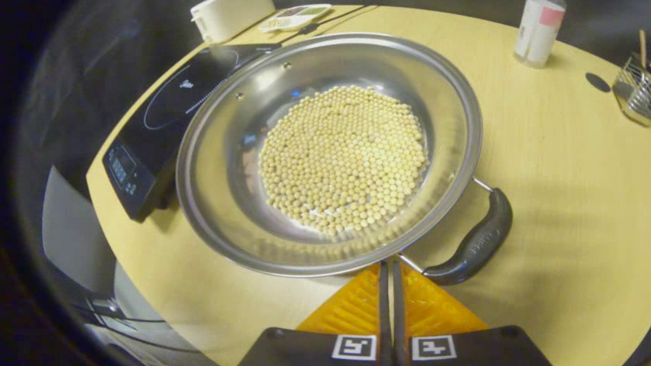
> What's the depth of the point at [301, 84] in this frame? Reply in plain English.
The depth of the point at [301, 84] is 11.0 in.
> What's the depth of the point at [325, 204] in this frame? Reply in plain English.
The depth of the point at [325, 204] is 9.0 in.
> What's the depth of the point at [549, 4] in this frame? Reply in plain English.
The depth of the point at [549, 4] is 5.4 in.
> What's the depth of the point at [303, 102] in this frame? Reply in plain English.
The depth of the point at [303, 102] is 11.1 in.
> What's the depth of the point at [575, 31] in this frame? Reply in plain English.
The depth of the point at [575, 31] is 8.1 in.
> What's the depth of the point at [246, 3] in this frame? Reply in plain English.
The depth of the point at [246, 3] is 18.8 in.
